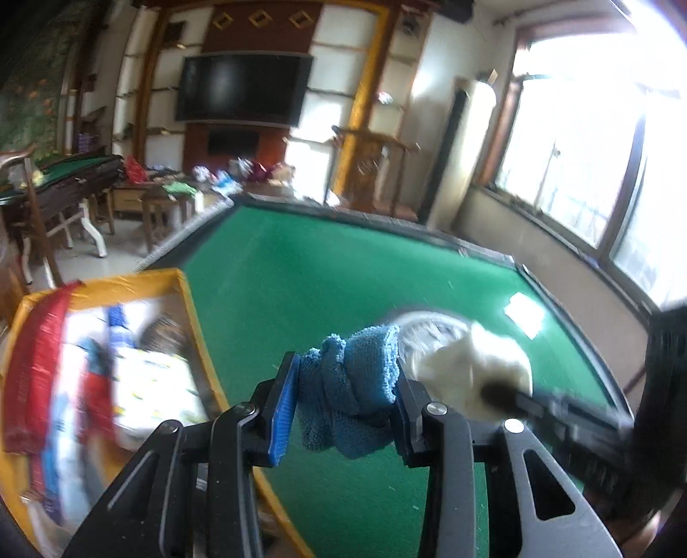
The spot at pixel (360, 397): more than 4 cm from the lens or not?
yep
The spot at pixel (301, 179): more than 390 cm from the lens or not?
nope
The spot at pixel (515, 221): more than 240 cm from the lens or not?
nope
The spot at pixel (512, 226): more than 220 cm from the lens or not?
nope
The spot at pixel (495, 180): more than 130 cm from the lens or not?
yep
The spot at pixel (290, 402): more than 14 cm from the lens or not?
nope
